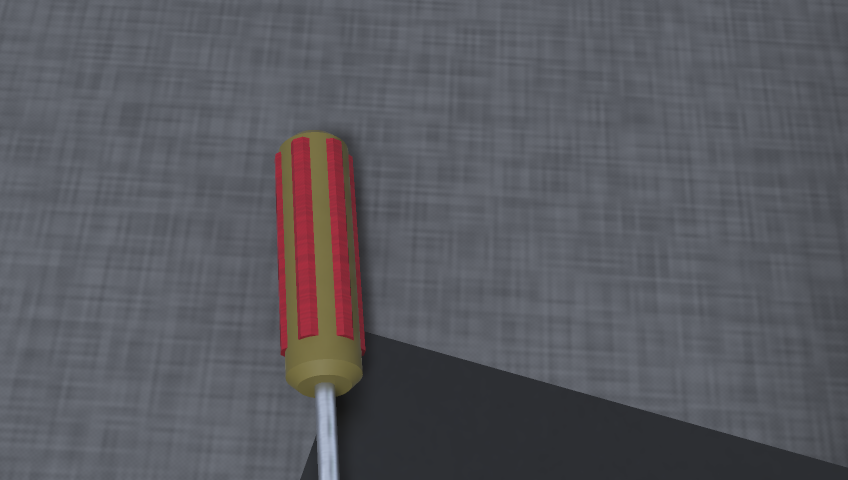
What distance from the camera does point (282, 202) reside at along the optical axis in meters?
0.378

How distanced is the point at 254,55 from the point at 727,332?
0.169m

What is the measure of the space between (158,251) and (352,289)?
62 mm

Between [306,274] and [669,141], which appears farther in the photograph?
[669,141]

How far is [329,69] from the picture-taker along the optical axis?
423mm

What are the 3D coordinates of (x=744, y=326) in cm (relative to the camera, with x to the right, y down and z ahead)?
(9.1, 2.5, 38.2)

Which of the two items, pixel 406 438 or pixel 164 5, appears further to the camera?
pixel 164 5

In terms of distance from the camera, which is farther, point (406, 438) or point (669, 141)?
point (669, 141)

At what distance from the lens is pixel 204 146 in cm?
40.5

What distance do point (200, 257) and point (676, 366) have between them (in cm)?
13.8

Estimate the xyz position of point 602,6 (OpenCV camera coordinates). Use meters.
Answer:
(0.059, -0.077, 0.442)

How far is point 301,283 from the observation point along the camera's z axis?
1.173ft

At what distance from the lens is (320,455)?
34.1 cm

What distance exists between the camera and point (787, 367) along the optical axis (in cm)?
37.6

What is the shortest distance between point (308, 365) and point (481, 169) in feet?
0.304

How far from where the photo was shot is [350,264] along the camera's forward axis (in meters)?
0.367

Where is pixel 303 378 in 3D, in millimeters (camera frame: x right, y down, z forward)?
(-31, 36, 348)

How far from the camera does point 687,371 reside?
374 millimetres

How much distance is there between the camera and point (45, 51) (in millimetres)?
421

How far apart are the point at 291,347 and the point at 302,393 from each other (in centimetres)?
1.3

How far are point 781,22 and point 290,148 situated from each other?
173mm
